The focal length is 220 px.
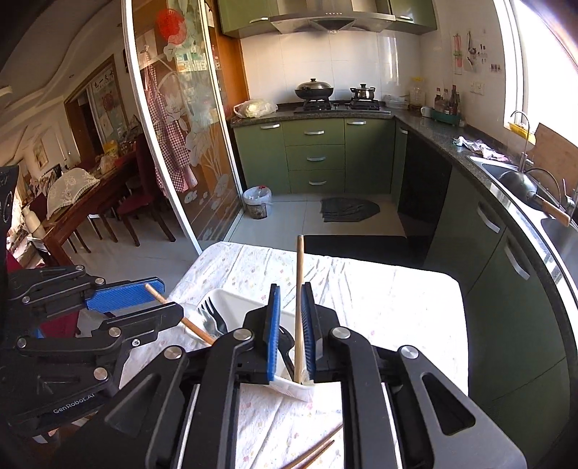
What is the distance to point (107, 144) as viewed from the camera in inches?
63.47

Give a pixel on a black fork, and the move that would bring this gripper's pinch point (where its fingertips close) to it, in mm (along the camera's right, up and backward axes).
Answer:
(213, 318), offset (-82, -51, -95)

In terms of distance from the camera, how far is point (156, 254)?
170.3 centimetres

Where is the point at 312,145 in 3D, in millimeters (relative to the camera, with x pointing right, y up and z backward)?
(199, 726, -1628)

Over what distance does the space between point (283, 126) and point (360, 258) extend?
44.09 inches

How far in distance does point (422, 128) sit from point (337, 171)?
2.735 ft

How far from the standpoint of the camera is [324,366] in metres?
0.068

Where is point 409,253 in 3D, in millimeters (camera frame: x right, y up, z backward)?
(801, -95, -1308)

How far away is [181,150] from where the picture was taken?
1.091 m

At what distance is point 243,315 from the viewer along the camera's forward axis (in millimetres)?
228

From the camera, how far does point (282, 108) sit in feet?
5.712

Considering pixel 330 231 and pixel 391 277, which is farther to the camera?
pixel 330 231

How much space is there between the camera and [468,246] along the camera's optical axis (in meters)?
0.607

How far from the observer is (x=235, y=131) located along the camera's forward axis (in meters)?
1.625

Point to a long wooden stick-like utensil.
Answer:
(299,307)

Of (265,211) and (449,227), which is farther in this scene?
(265,211)

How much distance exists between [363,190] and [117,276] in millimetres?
2308

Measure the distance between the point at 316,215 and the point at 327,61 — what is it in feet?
4.838

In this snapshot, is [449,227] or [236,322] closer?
[236,322]
